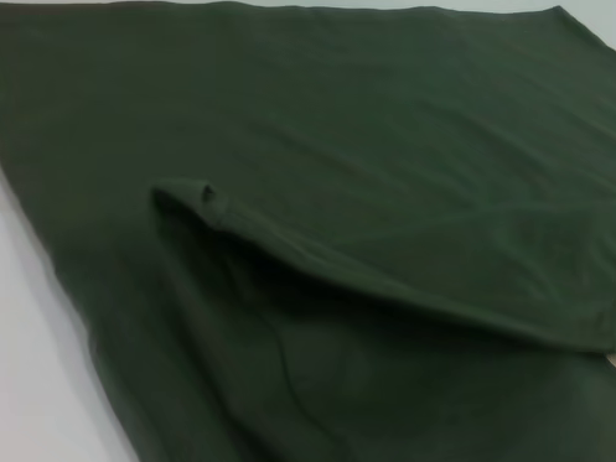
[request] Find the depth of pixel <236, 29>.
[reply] around 47.0 centimeters
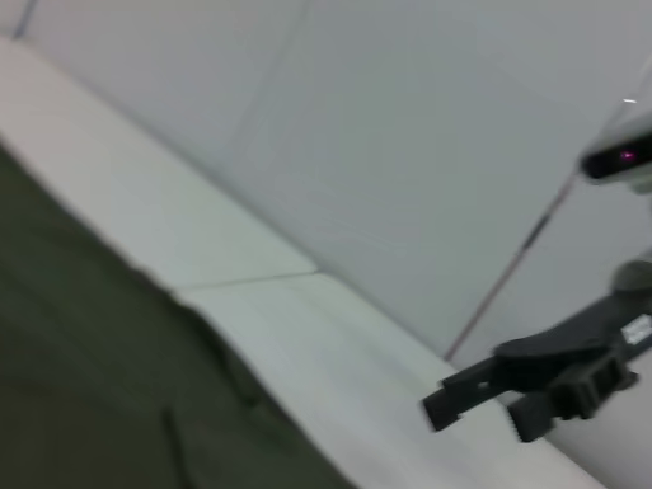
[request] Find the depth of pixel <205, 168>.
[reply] around 101.2 centimeters
